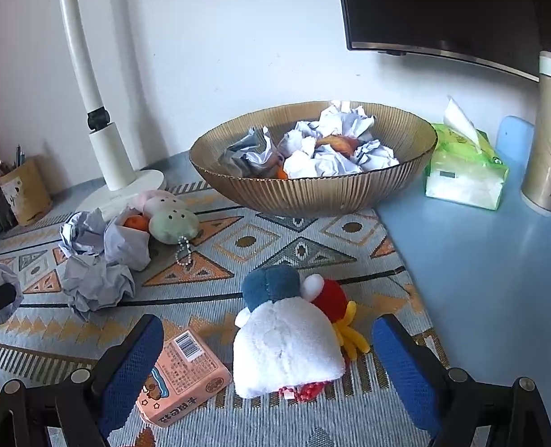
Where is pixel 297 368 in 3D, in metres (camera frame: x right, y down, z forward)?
(0.011, 0.072, 0.124)

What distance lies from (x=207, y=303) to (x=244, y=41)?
0.369m

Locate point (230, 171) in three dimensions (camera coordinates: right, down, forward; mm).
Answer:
(-52, -60, 315)

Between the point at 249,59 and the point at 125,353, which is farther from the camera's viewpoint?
the point at 249,59

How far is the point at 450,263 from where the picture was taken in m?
0.200

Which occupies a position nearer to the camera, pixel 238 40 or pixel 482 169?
pixel 482 169

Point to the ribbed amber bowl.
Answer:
[308,197]

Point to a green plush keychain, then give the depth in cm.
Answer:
(174,226), 24.9 cm

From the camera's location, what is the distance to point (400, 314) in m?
0.170

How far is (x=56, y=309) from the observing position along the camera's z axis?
0.207m

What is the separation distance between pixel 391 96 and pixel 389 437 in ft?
1.510

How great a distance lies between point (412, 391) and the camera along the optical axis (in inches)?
2.66

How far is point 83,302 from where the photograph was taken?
176 mm

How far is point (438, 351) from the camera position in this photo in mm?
140

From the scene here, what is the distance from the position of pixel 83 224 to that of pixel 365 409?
0.311m

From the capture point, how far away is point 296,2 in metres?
0.316

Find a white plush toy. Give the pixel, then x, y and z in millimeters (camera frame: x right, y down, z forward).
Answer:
(286, 353), at (6, 65, 127)

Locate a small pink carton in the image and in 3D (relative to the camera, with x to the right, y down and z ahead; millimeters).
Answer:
(182,376), at (-52, 86, 133)

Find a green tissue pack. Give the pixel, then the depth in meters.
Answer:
[465, 174], 0.249 meters

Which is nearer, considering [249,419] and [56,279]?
[249,419]

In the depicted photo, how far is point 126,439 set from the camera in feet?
0.367

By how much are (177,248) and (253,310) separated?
0.466ft
